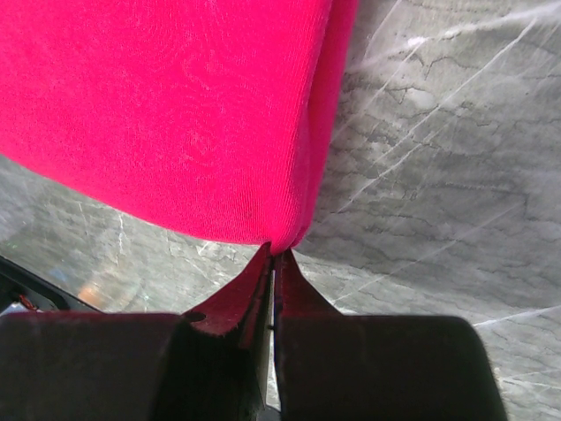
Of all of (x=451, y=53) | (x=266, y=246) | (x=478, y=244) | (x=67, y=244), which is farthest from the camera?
(x=67, y=244)

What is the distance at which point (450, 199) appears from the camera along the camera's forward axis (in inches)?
4.15

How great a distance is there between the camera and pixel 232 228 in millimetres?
139

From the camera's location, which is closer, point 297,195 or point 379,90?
point 379,90

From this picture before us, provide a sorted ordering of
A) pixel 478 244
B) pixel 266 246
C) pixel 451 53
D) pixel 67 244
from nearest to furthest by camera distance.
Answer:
pixel 451 53
pixel 478 244
pixel 266 246
pixel 67 244

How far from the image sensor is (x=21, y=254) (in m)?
0.351

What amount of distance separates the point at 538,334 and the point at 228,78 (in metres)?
0.142

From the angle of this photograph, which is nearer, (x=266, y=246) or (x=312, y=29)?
(x=312, y=29)

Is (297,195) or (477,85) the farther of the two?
(297,195)

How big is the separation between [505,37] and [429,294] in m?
0.095

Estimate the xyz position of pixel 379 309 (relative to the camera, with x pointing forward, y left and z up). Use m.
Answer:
(0.156, -0.045, -0.045)

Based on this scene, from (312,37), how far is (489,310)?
0.378 ft

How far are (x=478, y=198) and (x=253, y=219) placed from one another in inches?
2.99

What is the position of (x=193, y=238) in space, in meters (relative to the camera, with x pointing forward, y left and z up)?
(0.186, 0.046, -0.015)

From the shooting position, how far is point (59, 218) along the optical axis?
0.806 feet

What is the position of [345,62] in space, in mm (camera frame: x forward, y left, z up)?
(92, -18, 40)

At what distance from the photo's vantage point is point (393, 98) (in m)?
0.093

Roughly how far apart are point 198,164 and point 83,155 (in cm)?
6.0

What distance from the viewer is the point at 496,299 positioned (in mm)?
123

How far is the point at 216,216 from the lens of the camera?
139mm

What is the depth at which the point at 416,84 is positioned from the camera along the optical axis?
0.088 meters

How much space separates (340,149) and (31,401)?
0.320 ft

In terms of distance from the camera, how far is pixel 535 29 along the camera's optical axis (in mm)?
71
